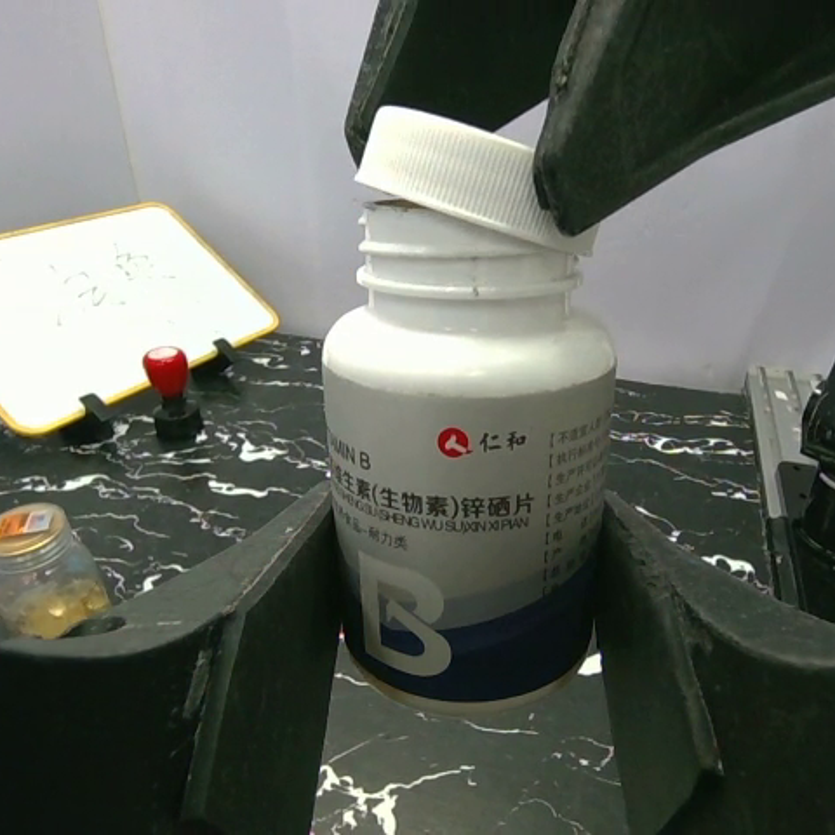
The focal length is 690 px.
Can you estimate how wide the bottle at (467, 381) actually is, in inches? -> 2
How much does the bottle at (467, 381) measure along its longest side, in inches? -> 4
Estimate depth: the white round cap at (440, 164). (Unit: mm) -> 91
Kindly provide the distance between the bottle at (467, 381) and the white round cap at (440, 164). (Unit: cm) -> 3
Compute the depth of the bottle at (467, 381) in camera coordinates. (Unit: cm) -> 10
